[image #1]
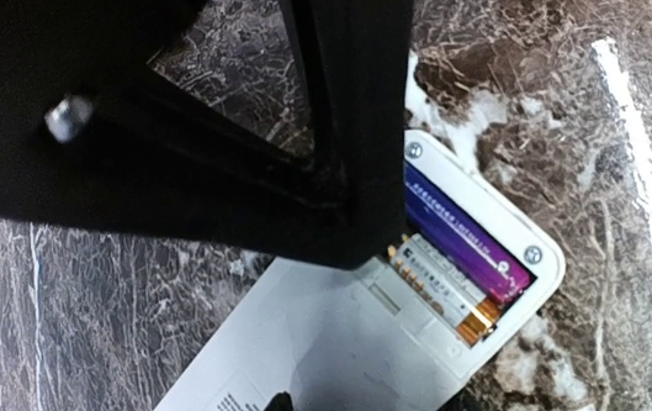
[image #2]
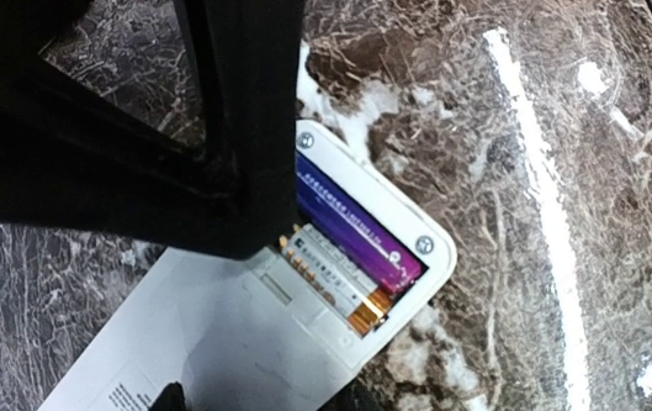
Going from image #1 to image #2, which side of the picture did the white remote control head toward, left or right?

left

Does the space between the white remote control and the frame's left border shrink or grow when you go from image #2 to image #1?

grow

